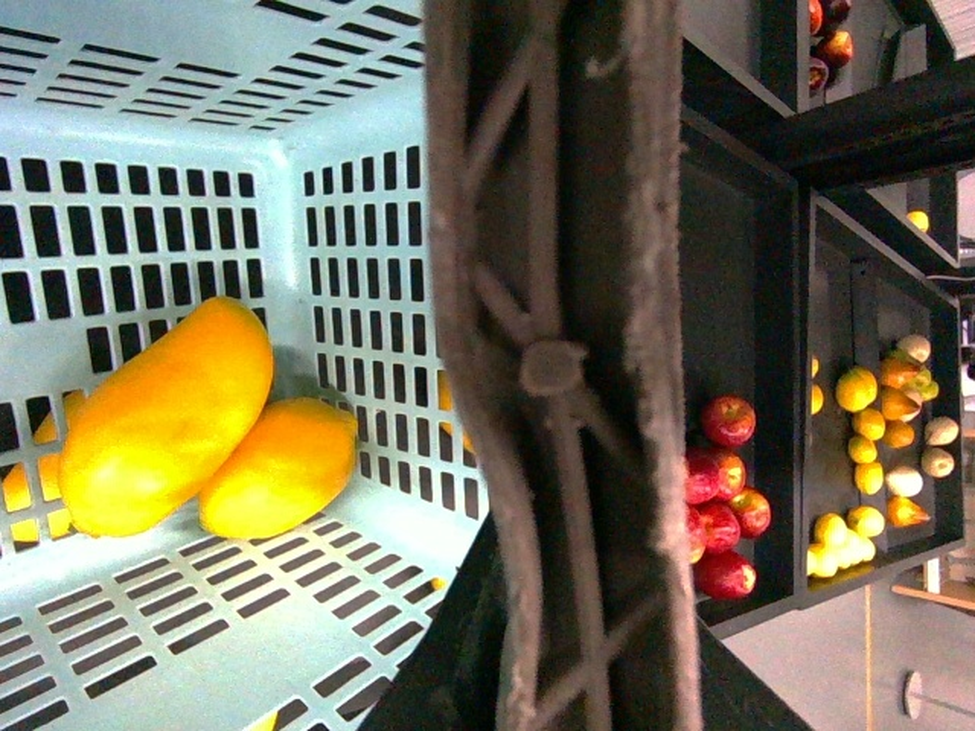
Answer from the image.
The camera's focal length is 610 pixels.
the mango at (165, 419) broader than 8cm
no
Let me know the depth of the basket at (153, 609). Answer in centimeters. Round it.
about 25cm
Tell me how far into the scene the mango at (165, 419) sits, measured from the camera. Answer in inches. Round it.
about 9in
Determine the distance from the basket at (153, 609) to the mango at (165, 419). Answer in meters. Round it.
about 0.08m
